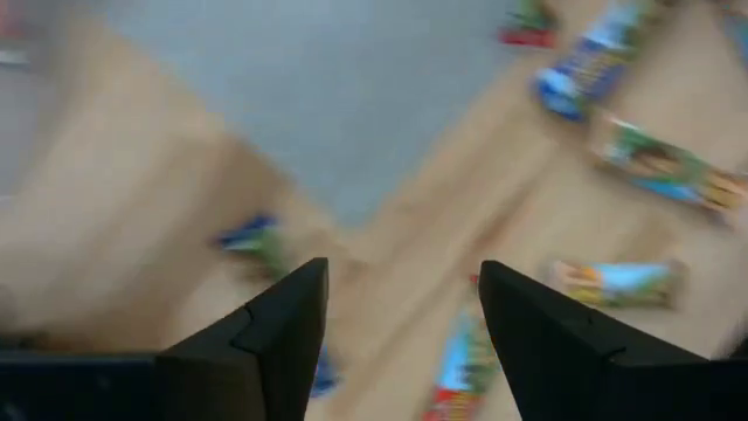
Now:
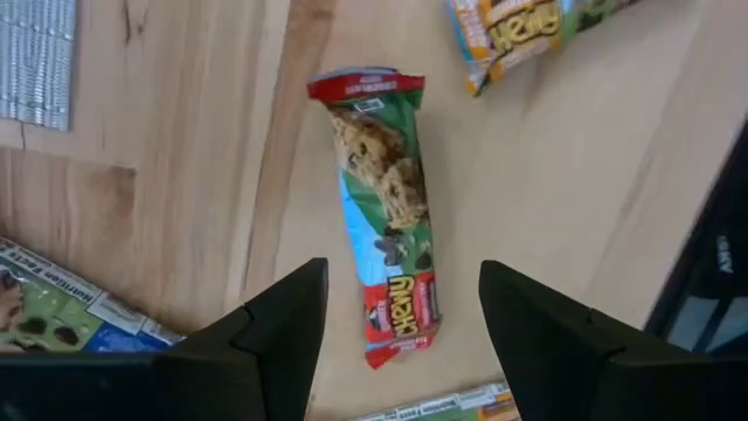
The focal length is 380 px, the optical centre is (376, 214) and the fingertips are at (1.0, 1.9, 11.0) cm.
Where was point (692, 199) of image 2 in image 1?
out of view
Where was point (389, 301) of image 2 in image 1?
[450, 402]
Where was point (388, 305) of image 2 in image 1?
[448, 404]
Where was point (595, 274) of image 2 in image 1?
out of view
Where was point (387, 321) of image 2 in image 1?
[445, 412]
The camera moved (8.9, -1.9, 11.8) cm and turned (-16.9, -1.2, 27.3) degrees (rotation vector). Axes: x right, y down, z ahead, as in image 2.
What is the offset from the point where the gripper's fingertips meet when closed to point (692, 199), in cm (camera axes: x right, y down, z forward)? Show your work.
Match in image 1: out of view, so can't triangulate
Depth ≈ 19.9 cm
Right of the camera ≈ 16.8 cm
Down from the camera ≈ -0.8 cm
Offset = (right, down, depth) − fingertips = (16.8, -0.8, 19.9) − (1.0, 1.9, 11.0) = (15.8, -2.7, 8.9) cm
Between the fingers? no
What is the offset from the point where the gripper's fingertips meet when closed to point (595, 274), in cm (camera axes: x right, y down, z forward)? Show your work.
Match in image 1: out of view, so can't triangulate
Depth ≈ 19.9 cm
Right of the camera = (x − centre x) × depth ÷ focal length = (595 − 376) × 19.9 ÷ 380 = 11.5 cm
Down from the camera = (y − centre y) × depth ÷ focal length = (274 − 214) × 19.9 ÷ 380 = 3.1 cm
Offset = (right, down, depth) − fingertips = (11.5, 3.1, 19.9) − (1.0, 1.9, 11.0) = (10.5, 1.2, 8.9) cm
Between the fingers? no
